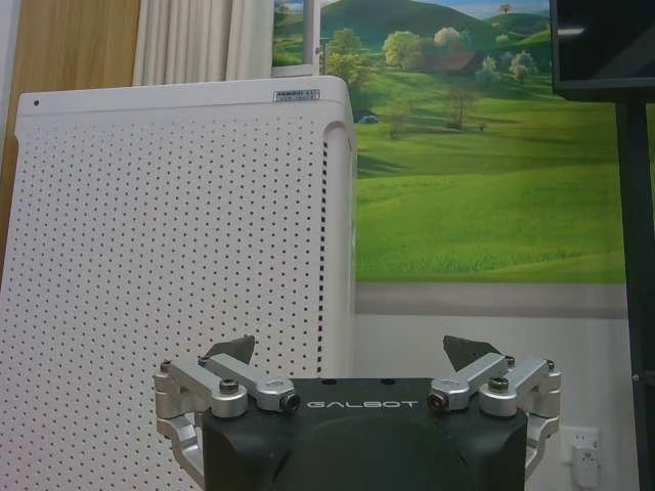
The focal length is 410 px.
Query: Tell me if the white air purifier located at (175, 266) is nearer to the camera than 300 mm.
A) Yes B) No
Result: B)
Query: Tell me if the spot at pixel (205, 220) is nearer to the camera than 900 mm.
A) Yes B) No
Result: A)
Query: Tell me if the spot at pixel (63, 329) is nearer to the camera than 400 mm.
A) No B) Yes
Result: A)
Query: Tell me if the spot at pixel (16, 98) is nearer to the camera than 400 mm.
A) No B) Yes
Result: A)
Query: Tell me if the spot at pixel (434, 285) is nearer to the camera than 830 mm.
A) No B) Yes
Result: A)
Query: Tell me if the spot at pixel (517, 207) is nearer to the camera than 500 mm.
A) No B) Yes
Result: A)
